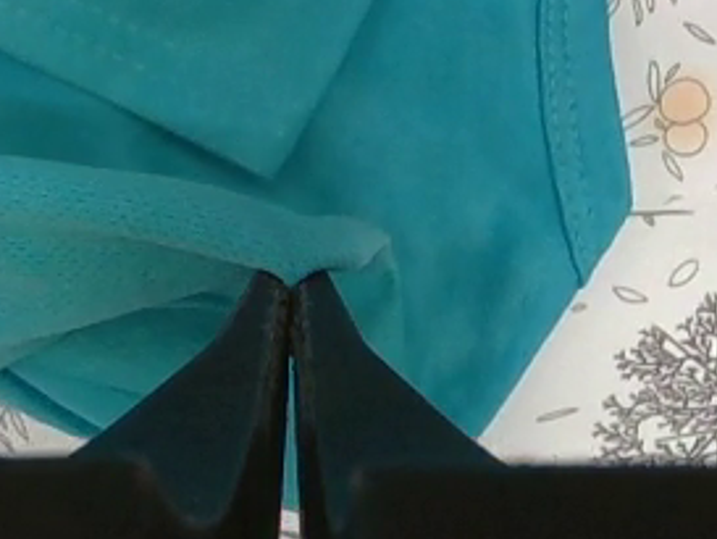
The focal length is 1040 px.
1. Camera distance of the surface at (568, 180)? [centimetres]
20.8 cm
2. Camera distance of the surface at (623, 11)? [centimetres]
20.3 cm
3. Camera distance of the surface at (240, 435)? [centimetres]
8.7 cm
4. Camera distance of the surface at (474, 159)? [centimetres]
20.7 cm
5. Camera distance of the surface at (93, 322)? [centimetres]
18.3 cm
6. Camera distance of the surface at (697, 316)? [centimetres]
22.9 cm
